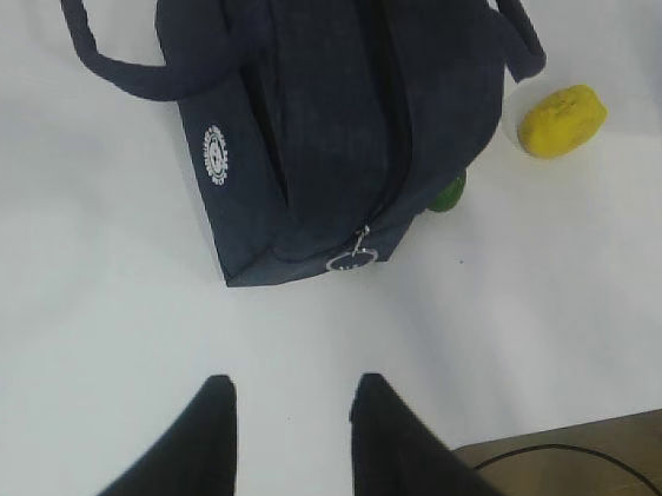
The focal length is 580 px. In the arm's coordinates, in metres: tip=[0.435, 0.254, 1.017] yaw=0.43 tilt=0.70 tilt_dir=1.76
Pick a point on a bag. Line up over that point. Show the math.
Bag: at (333, 114)
Where the gripper would land: (205, 435)
Error right in the image ≈ 0.037 m
Error up in the image ≈ 0.134 m
Image right, in the arm's axes = (cos(yaw), sin(yaw)) = (cos(0.43), sin(0.43)) = (0.909, 0.417)
Image up, in the arm's axes = (-sin(yaw), cos(yaw)) = (-0.417, 0.909)
Move = error right * image right + error up * image up = 0.037 * (0.909, 0.417) + 0.134 * (-0.417, 0.909) = (-0.022, 0.137) m
New position = tip + move = (0.435, 0.254) + (-0.022, 0.137) = (0.413, 0.391) m
Distance to move = sqrt((-0.022)^2 + 0.137^2) = 0.139 m
Lined up before the move (within 0.02 m)? 0.139 >= 0.02, so no
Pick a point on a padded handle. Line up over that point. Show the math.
Padded handle: at (145, 81)
Where the gripper would land: (205, 435)
Error right in the image ≈ -0.047 m
Error up in the image ≈ 0.164 m
Image right, in the arm's axes = (cos(yaw), sin(yaw)) = (cos(0.43), sin(0.43)) = (0.909, 0.417)
Image up, in the arm's axes = (-sin(yaw), cos(yaw)) = (-0.417, 0.909)
Move = error right * image right + error up * image up = -0.047 * (0.909, 0.417) + 0.164 * (-0.417, 0.909) = (-0.111, 0.129) m
New position = tip + move = (0.435, 0.254) + (-0.111, 0.129) = (0.324, 0.383) m
Distance to move = sqrt((-0.111)^2 + 0.129^2) = 0.170 m
Lined up before the move (within 0.02 m)? 0.170 >= 0.02, so no
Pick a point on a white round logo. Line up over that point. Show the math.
White round logo: at (216, 147)
Where the gripper would land: (205, 435)
Error right in the image ≈ -0.007 m
Error up in the image ≈ 0.172 m
Image right, in the arm's axes = (cos(yaw), sin(yaw)) = (cos(0.43), sin(0.43)) = (0.909, 0.417)
Image up, in the arm's axes = (-sin(yaw), cos(yaw)) = (-0.417, 0.909)
Move = error right * image right + error up * image up = -0.007 * (0.909, 0.417) + 0.172 * (-0.417, 0.909) = (-0.078, 0.153) m
New position = tip + move = (0.435, 0.254) + (-0.078, 0.153) = (0.357, 0.407) m
Distance to move = sqrt((-0.078)^2 + 0.153^2) = 0.172 m
Lined up before the move (within 0.02 m)? 0.172 >= 0.02, so no
